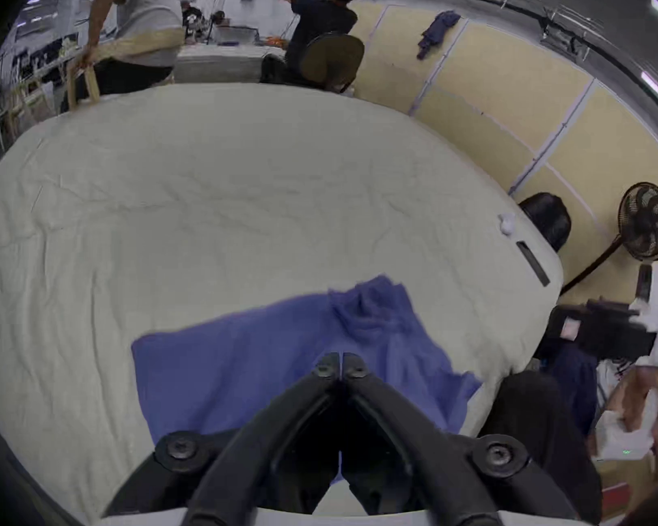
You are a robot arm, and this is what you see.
farther-by pixel (x=536, y=212) vs pixel (x=527, y=364): 48.7 centimeters
pixel (x=475, y=373) observed depth: 24.5 centimeters
additional distance pixel (x=382, y=126) beyond pixel (x=503, y=284): 34.1 centimeters
pixel (x=243, y=255) camera distance: 25.3 centimeters
camera depth of pixel (x=263, y=188): 32.9 centimeters
